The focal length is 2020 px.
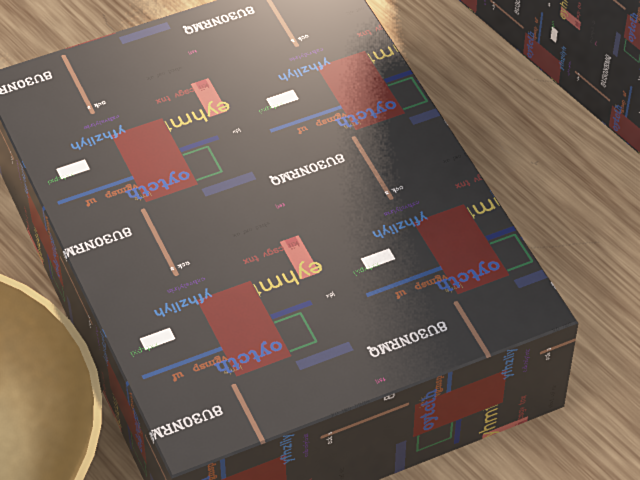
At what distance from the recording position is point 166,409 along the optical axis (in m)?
0.733

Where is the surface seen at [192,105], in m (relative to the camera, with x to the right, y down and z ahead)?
(-0.052, -0.055, 0.826)

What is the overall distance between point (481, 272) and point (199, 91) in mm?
145

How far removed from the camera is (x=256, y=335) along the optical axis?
0.754 metres

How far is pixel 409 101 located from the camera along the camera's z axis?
0.827 m

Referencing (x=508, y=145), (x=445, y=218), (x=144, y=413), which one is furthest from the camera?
(x=508, y=145)

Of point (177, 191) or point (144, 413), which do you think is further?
point (177, 191)

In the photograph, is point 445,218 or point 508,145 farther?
point 508,145

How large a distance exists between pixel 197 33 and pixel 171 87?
0.106 ft

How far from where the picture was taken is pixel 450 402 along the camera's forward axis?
0.761 metres

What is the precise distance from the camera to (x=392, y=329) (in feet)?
2.479

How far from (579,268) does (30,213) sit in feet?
0.753

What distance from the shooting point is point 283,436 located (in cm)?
72.8

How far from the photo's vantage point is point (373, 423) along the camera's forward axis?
0.748m

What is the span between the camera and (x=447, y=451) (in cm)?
78.9

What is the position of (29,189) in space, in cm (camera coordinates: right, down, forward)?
(-11.6, -2.0, 80.9)

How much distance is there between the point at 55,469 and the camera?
765 mm

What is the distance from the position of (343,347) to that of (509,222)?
0.088m

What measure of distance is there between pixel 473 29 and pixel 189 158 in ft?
0.614

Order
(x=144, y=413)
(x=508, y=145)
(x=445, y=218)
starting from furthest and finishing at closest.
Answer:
(x=508, y=145) → (x=445, y=218) → (x=144, y=413)

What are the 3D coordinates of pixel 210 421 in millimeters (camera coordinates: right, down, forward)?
(-40, 66, 730)

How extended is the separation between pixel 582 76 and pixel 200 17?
17.1cm
